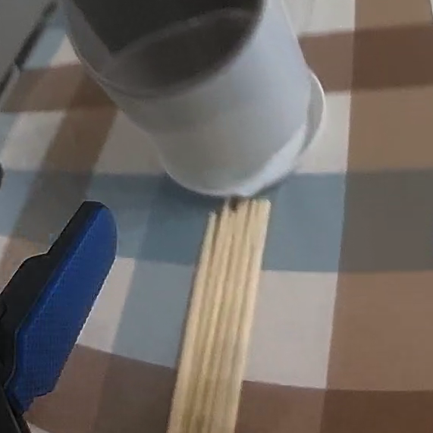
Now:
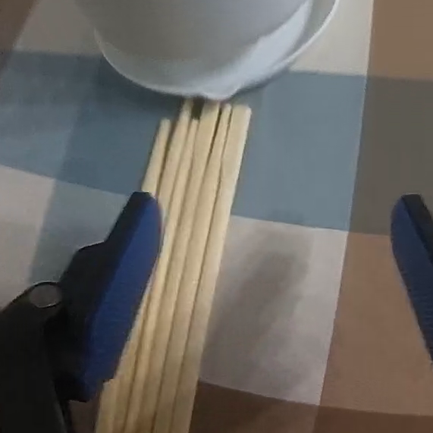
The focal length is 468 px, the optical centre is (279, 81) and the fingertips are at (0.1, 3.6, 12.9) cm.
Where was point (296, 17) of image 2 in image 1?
[295, 138]
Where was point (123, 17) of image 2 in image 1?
[183, 148]
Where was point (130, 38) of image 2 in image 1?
[187, 161]
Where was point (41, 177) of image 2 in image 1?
[125, 259]
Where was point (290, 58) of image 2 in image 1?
[293, 164]
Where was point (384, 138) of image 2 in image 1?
[360, 212]
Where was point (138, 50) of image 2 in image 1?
[193, 169]
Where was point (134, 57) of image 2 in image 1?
[190, 173]
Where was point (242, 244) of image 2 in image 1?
[268, 292]
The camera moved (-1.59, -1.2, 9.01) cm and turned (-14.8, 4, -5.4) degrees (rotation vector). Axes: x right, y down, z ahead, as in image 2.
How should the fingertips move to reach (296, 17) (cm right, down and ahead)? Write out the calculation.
Same point in image 1: (295, 138)
Lens distortion: small
Corrected for the turn = (295, 138) rotated by (14.8, -4, 5.4) degrees = (262, 16)
Disparity in x = 262 - 296 = -34 px
Pixels from centre = 262 - 279 = -17 px
Depth = (focal length * move right - pixels from centre * move ahead) / disparity = (468 * (-1.59) - (-17) * 9.01) / (-34) = (-744.12 - (-153.17)) / (-34) = -590.95 / (-34) = 17.4 cm
Right of the camera = (x - centre x) * depth / focal length = (296 - 279) * 17.4 / 468 = 0.6 cm
Down from the camera = (y - centre y) * depth / focal length = (17 - 81) * 17.4 / 468 = -2.4 cm
Offset = (right, down, depth) - fingertips = (0.6, -2.4, 17.4) - (0.1, 3.6, 12.9) = (0.5, -6.0, 4.5) cm
Is that point where the fingertips would close? no
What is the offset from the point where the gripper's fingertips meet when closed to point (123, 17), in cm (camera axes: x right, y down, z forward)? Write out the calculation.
Same point in image 1: (183, 148)
Lens distortion: too large to triangulate
Estimated depth ~ 14.0 cm
Right of the camera ~ -4.9 cm
Down from the camera ~ -2.0 cm
Offset = (right, down, depth) - fingertips = (-4.9, -2.0, 14.0) - (0.1, 3.6, 12.9) = (-5.0, -5.6, 1.1) cm
Is that point where the fingertips would close? no
